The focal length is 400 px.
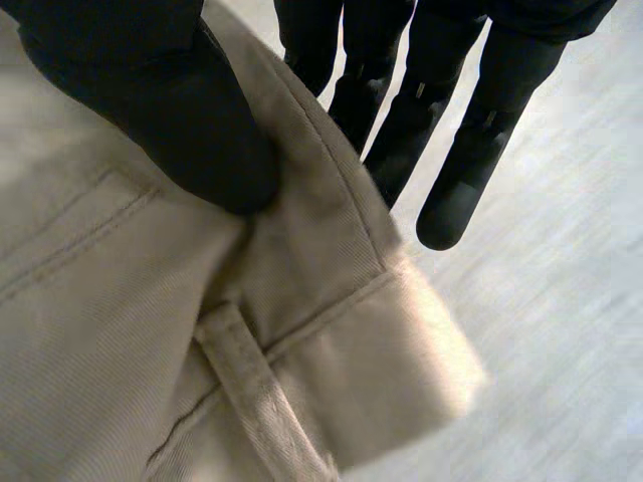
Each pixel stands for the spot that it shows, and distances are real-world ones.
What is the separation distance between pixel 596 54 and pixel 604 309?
20.74 inches

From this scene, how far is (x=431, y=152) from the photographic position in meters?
0.662

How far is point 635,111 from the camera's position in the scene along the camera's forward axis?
0.736 meters

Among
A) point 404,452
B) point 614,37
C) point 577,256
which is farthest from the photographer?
point 614,37

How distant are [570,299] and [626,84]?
18.82 inches

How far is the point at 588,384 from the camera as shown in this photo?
0.543 metres

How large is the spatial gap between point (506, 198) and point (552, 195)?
0.082m

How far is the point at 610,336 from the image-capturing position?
0.572 meters

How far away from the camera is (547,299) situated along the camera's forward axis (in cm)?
58.4

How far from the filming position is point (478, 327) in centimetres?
55.8

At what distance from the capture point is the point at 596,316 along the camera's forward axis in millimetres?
581

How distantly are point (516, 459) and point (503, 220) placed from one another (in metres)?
0.338

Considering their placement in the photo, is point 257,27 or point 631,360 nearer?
point 631,360

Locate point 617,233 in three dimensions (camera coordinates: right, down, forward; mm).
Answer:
(486, -7, 636)

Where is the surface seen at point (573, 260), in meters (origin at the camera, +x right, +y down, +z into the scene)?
(0.398, 0.036, 0.612)

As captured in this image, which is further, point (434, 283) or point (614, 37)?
point (614, 37)

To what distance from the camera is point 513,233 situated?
2.033ft

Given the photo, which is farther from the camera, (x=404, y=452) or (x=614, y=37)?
(x=614, y=37)

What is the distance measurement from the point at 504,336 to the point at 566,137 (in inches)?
15.44

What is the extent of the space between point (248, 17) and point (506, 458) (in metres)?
0.814

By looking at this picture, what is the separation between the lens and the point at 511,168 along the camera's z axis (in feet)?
2.178

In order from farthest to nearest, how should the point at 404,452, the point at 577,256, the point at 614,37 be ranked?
the point at 614,37 → the point at 577,256 → the point at 404,452

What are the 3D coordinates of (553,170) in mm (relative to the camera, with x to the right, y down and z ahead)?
(401, -115, 671)
